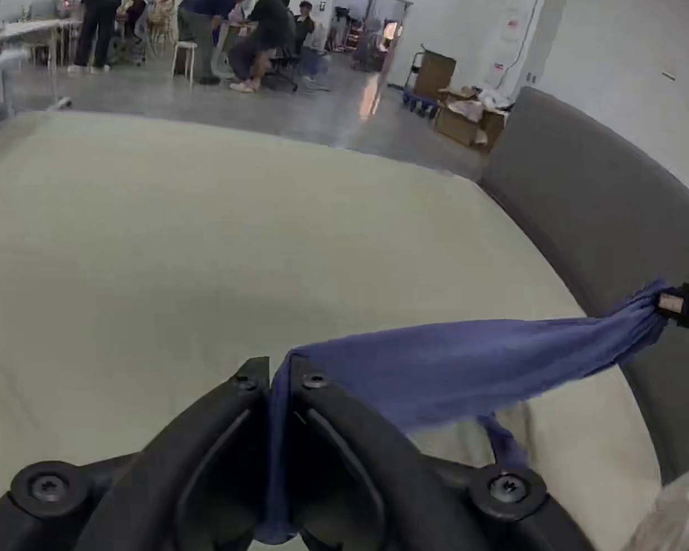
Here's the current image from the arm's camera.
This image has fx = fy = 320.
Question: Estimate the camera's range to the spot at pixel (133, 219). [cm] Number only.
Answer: 52.8

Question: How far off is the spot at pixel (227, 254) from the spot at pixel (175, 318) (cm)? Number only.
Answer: 17.6

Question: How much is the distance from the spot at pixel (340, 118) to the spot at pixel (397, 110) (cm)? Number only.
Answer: 187.5

